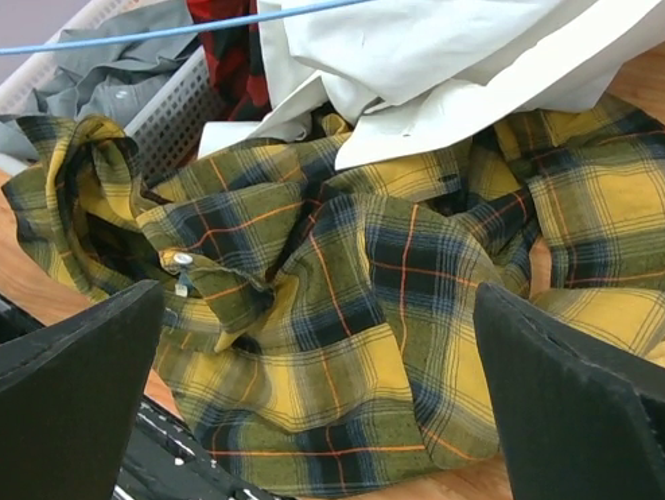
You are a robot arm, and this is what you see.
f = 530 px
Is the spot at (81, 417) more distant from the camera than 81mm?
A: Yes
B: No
A
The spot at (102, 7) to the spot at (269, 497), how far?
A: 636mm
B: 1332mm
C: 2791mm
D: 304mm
A
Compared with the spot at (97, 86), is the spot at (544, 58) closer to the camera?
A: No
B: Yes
B
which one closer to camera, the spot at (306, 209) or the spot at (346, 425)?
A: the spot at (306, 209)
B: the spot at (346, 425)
B
